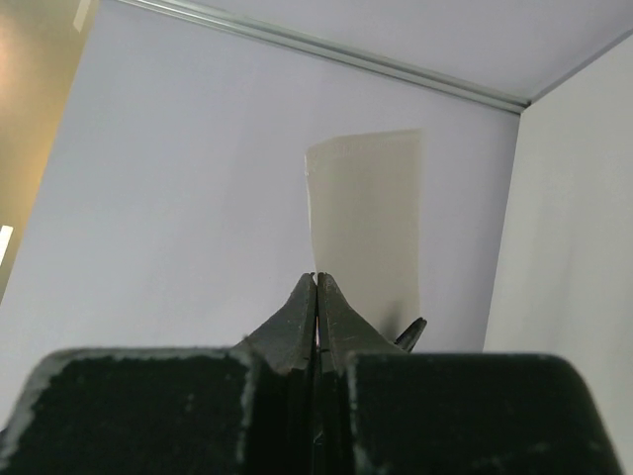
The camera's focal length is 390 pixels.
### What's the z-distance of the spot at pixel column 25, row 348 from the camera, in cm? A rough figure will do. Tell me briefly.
Roughly 73cm.

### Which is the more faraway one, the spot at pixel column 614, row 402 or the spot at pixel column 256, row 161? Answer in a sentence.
The spot at pixel column 256, row 161 is further away.

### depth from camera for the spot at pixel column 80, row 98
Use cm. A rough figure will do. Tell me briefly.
78cm from the camera.

